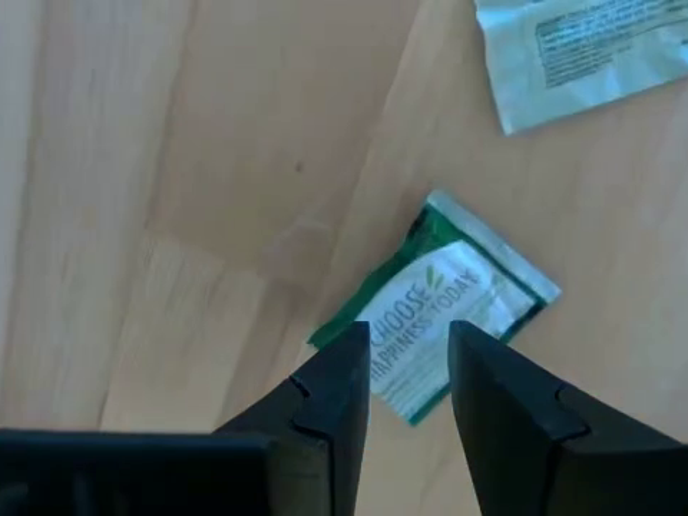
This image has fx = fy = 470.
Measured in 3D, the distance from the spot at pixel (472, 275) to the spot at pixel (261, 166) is 62 millimetres.
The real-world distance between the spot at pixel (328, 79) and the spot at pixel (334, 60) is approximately 5 millimetres.
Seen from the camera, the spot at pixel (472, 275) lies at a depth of 120 millimetres.
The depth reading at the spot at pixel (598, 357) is 123 millimetres.
